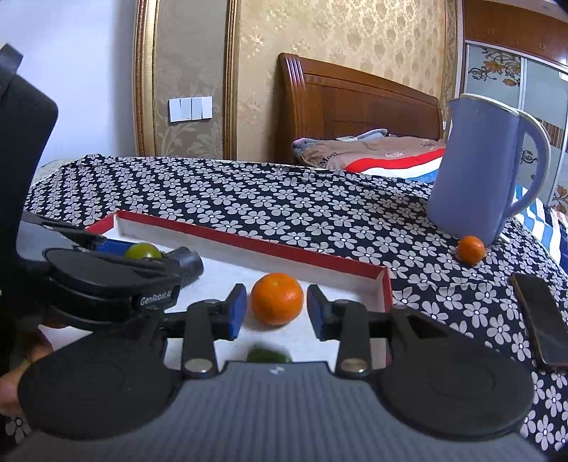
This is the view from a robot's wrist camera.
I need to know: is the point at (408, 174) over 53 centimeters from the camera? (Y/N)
Y
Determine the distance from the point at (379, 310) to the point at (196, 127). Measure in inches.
38.5 inches
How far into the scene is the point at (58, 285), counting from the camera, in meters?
0.071 meters
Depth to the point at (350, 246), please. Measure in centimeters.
32.3 centimeters
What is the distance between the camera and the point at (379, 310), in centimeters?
20.9 centimeters
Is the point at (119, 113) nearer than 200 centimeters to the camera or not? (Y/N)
Y
